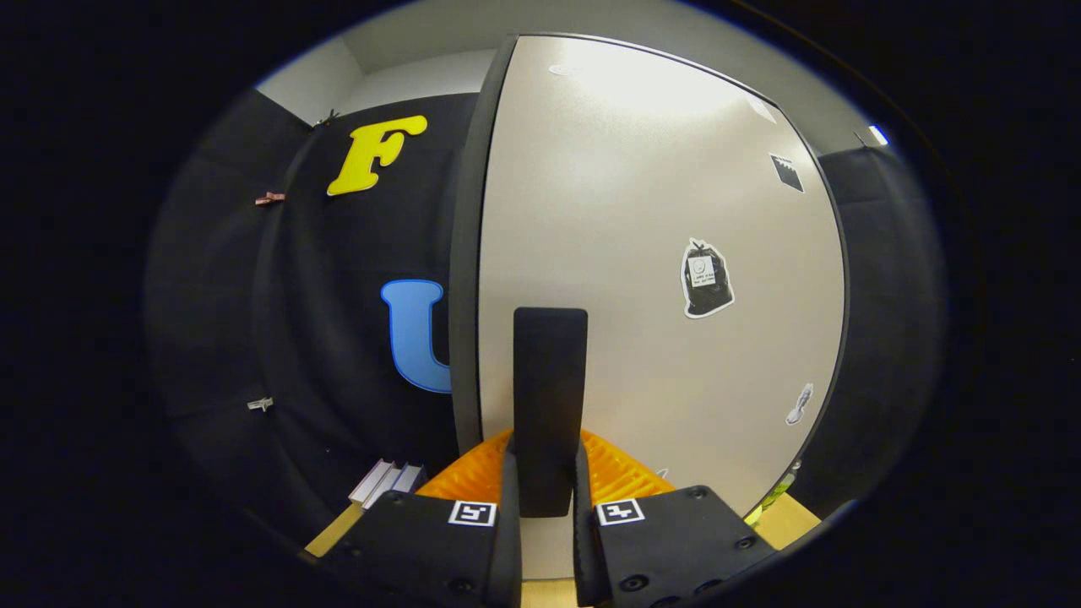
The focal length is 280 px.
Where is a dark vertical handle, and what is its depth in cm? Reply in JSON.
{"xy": [550, 328], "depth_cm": 10.7}
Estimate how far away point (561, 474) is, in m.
0.11
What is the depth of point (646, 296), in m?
0.15
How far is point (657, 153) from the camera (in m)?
0.14
